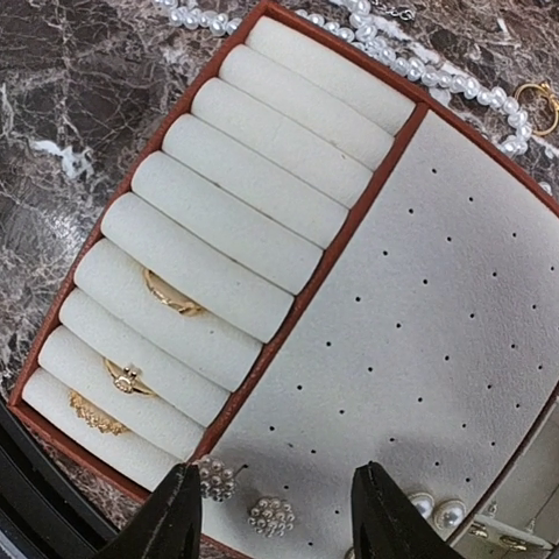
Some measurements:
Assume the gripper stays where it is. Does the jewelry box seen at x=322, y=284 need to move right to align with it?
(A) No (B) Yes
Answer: A
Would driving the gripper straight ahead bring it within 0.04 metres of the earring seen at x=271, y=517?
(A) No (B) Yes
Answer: B
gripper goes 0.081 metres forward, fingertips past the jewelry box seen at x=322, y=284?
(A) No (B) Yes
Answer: B
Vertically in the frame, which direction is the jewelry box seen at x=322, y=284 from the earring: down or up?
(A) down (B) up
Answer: B
